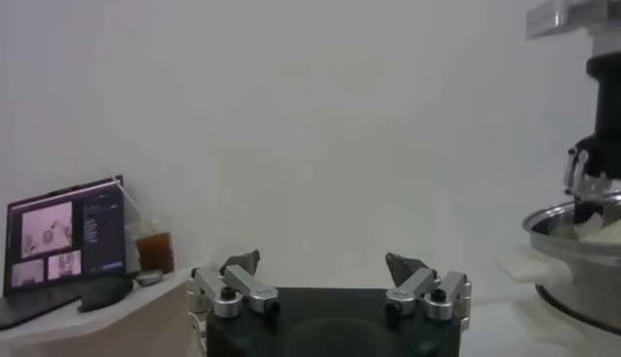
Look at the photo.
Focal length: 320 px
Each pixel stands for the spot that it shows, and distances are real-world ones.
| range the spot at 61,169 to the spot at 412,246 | 98.1 centimetres |
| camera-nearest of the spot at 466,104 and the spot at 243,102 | the spot at 466,104 |
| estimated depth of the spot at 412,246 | 70.2 centimetres |
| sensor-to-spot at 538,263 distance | 31.1 centimetres |
